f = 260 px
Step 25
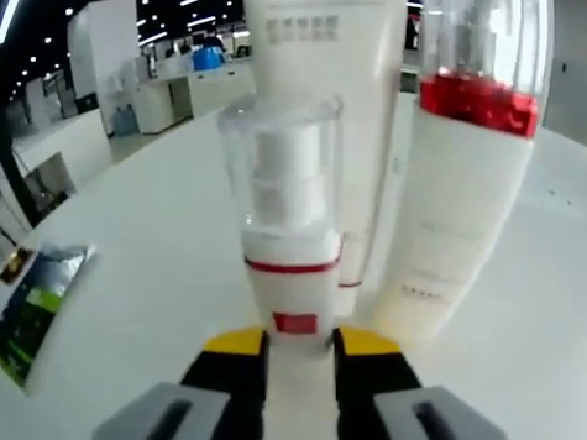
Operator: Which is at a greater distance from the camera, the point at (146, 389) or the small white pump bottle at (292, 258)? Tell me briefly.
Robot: That's the point at (146, 389).
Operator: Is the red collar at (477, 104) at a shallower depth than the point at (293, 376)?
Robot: yes
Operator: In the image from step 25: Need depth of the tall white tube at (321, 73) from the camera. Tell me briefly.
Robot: Maybe 6.7 centimeters.
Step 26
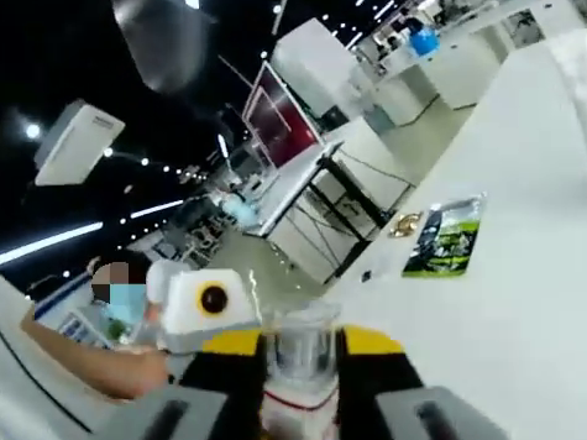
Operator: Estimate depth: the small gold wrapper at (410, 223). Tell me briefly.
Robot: The camera is 44.6 centimeters from the small gold wrapper at (410, 223).
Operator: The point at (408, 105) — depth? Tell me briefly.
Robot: 326.1 centimeters or so.
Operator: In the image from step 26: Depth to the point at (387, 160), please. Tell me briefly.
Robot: The depth is 202.6 centimeters.
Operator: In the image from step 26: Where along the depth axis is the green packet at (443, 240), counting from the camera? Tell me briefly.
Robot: I'd say 34.3 centimeters.
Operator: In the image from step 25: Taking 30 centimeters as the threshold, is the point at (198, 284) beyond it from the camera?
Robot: no
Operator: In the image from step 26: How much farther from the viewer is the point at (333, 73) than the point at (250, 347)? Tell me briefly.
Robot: Around 402.0 centimeters deeper.
